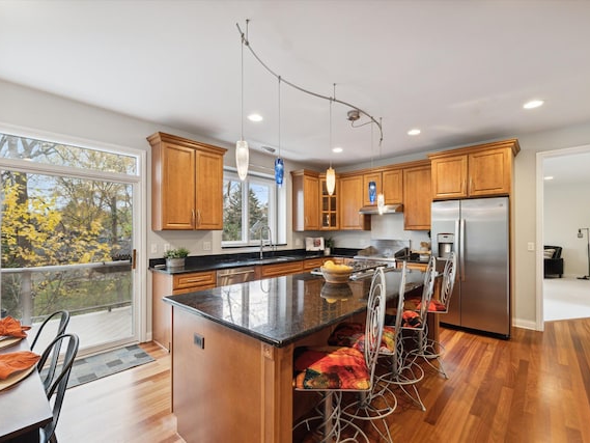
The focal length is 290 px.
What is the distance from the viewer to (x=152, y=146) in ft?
11.7

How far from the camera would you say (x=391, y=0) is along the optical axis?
1.65 metres

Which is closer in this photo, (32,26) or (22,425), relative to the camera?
(22,425)

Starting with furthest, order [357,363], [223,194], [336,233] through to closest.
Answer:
1. [336,233]
2. [223,194]
3. [357,363]

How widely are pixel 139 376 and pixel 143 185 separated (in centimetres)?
208

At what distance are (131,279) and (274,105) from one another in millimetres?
2657

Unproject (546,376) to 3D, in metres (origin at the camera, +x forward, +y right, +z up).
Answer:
(2.61, 2.34, -1.43)

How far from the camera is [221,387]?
5.24 feet

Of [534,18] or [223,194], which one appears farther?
[223,194]

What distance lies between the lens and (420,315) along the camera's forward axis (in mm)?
2301

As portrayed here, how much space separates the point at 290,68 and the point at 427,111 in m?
1.70

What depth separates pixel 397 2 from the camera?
166cm

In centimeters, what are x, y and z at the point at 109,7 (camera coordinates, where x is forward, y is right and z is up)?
(176, -110, 127)

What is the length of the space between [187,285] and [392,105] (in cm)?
299

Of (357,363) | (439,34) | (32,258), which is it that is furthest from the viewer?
(32,258)

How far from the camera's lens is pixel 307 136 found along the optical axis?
13.4 feet

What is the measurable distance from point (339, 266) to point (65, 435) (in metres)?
2.22

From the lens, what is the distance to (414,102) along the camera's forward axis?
2.92 metres

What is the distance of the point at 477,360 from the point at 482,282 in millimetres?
1106

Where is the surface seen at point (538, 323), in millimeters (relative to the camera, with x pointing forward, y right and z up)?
(3733, 3235, -1346)

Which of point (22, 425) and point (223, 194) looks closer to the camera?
point (22, 425)

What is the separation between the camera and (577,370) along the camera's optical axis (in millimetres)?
2698

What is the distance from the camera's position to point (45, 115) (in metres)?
2.88
